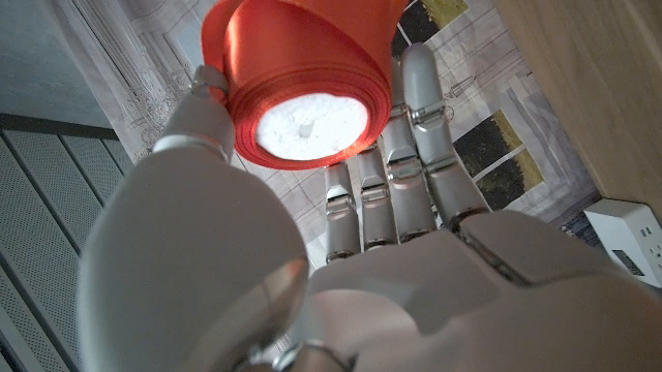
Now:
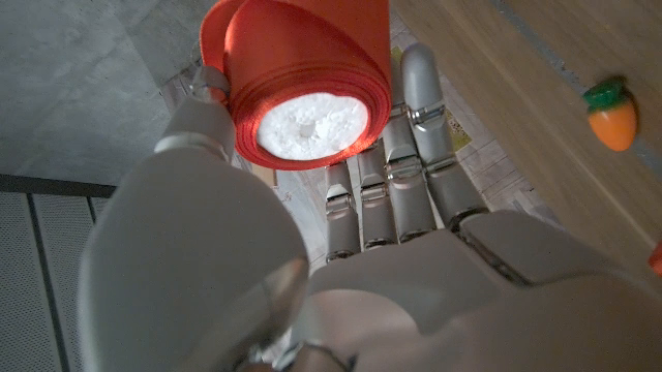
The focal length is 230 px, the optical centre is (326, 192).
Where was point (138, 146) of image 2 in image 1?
out of view
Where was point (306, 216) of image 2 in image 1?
hidden
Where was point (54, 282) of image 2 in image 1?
out of view
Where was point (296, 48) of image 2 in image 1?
moved
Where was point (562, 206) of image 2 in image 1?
[565, 86]
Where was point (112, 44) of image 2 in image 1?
out of view
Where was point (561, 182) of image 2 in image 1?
[578, 47]
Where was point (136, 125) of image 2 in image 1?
out of view
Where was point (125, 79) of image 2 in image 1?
out of view
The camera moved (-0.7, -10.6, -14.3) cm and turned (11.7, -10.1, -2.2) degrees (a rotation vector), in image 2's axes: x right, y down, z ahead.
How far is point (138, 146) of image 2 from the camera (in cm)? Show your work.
Same point in image 1: out of view, so can't triangulate
Depth ≈ 116.7 cm
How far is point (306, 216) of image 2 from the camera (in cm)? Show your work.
Same point in image 1: hidden, so can't triangulate
Depth ≈ 69.8 cm
